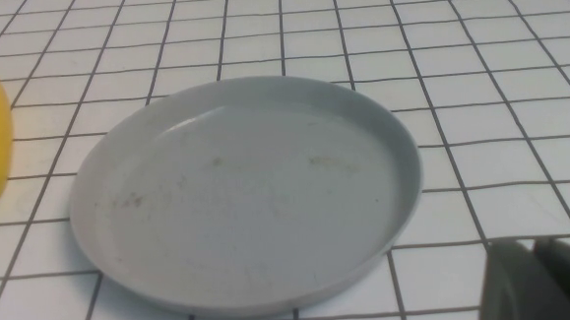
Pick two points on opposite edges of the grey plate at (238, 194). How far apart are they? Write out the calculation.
True size ≈ 18.5 cm
Edges: (70, 197), (419, 197)
Size in the image = 419 - 70 = 349 px
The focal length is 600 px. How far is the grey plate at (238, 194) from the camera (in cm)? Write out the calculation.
Distance = focal length * true size / size in the image = 600 * 18.5 / 349 = 31.8 cm
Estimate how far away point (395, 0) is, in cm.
52.2
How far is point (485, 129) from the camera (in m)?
0.37
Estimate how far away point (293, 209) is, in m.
0.32
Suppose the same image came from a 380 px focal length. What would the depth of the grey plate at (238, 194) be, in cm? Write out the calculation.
Distance = focal length * true size / size in the image = 380 * 18.5 / 349 = 20.1 cm
